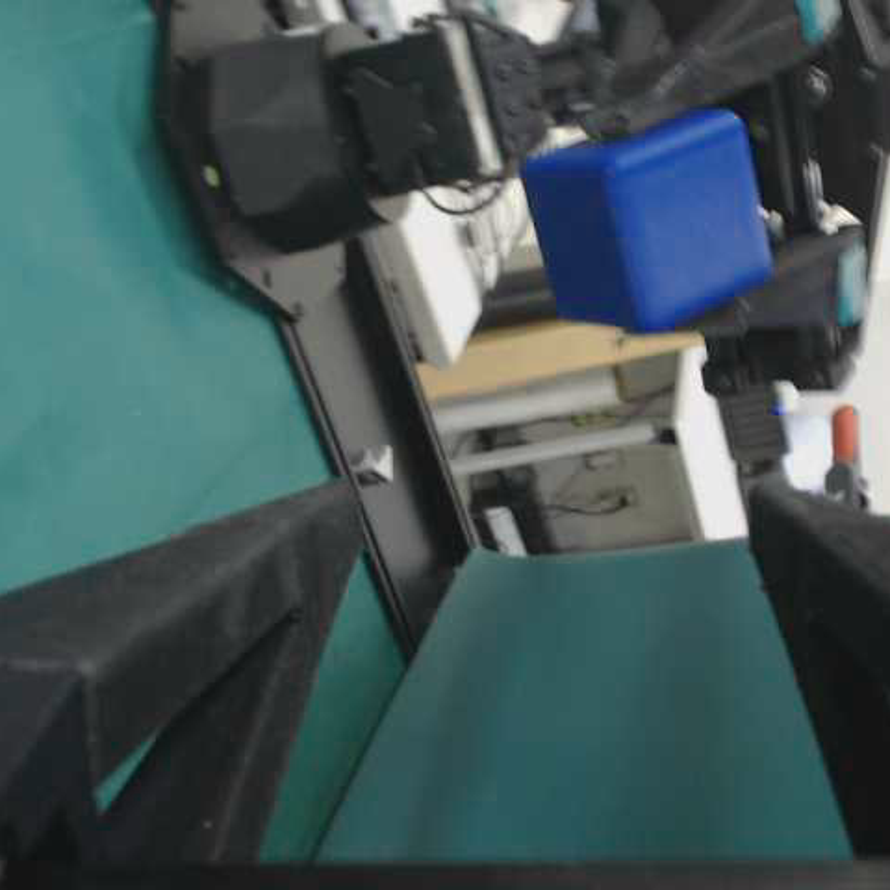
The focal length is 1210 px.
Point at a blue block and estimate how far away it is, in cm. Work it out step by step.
Pixel: (649, 227)
Edges: (543, 258), (758, 200)
Apparent size = sqrt((758 - 543)^2 + (258 - 200)^2) = 223 px
True size ≈ 5.0 cm
Depth = focal length * true size / apparent size = 1210 * 5.0 / 223 = 27.1 cm
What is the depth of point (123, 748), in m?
0.096
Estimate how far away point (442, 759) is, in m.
0.746
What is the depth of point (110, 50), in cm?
61.0
